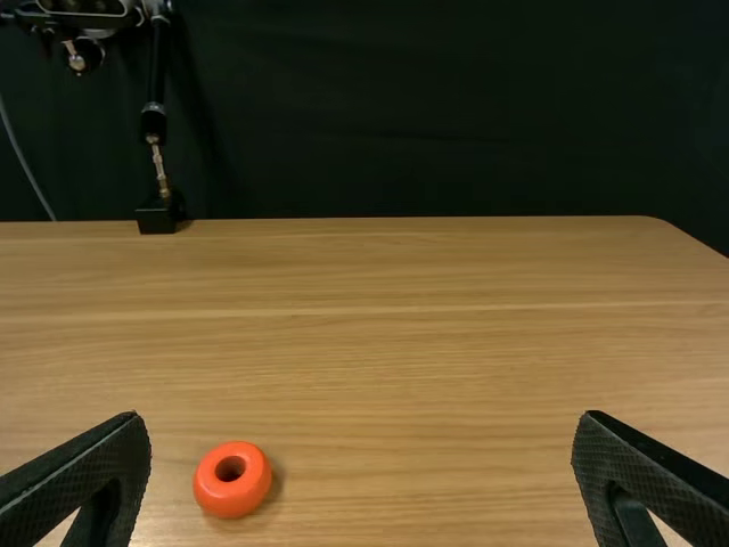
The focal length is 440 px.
The surface at (x=463, y=405) vs the surface at (x=628, y=264): is the first one nearer the camera? Write 1 for yes and 0 for no. 1
How far is the surface at (x=404, y=339) to the surface at (x=273, y=317) (inches)? Round it. Answer in a sentence. The distance is about 5 inches.
Say the depth of the surface at (x=693, y=130). In inches, please. Round it. Answer in a sentence. It's 25 inches away.
How far is the surface at (x=476, y=386) from me, looking through this camera (inches)? Round it. Answer in a sentence. It's roughly 13 inches from the lens.
depth from camera for the surface at (x=404, y=339)
In inches, please. Round it. Tell me briefly. Somewhere near 15 inches.
